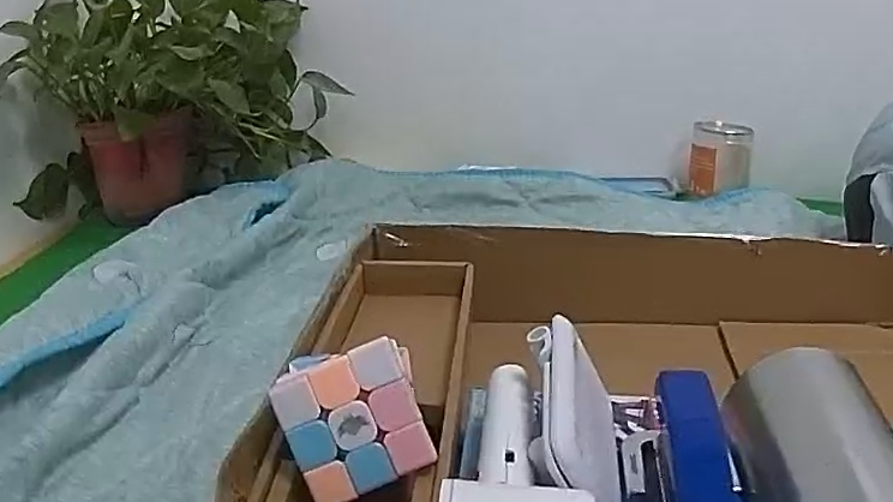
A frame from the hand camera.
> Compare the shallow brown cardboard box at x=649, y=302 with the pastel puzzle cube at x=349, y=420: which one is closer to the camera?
pastel puzzle cube
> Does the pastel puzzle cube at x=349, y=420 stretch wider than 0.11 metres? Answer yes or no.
no
